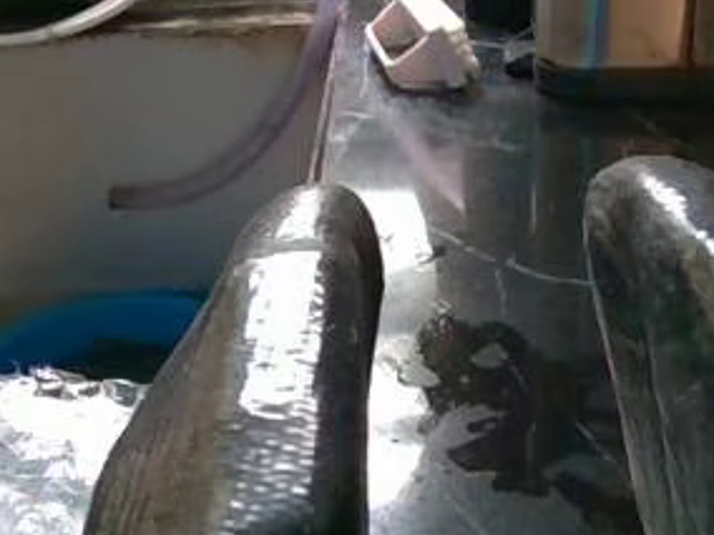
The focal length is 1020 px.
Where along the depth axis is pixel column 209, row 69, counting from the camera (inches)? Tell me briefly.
Roughly 20.9 inches.
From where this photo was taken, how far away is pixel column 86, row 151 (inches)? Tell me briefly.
The depth is 21.8 inches.
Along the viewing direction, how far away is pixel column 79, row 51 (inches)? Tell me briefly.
It's roughly 20.9 inches from the lens.
